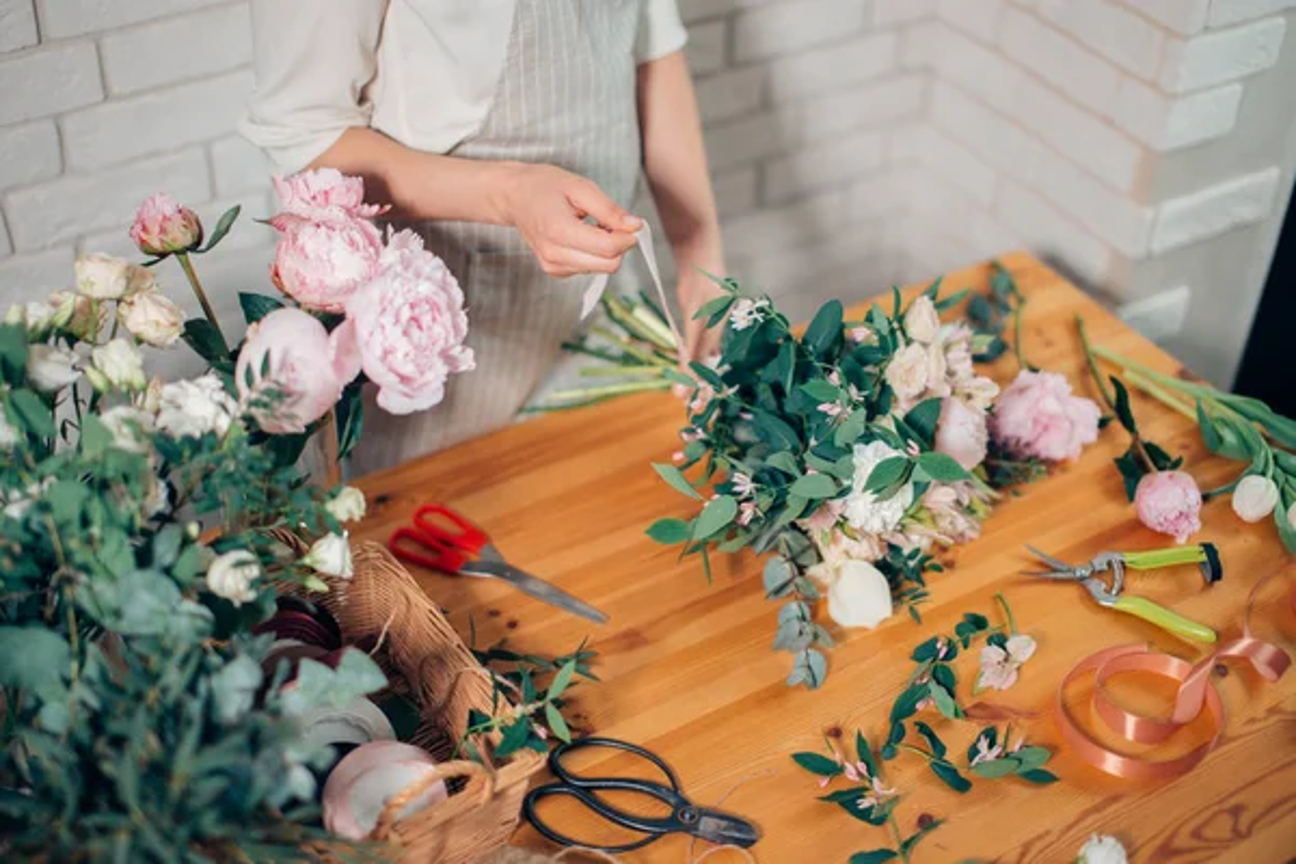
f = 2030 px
Let me know the depth of the floral arrangement on table located at <856, 450>. Measure in feet. Round it. Answer: 5
Give the depth of the peach ribbon located at <1184, 700> relative to the camera. Measure in feet. Round it. Answer: 5
Camera distance of point <662, 683> (feet)? Round it. Answer: 5
What distance separates the pruning shears located at <1139, 603> from the camera (feet)? Round it. Answer: 5
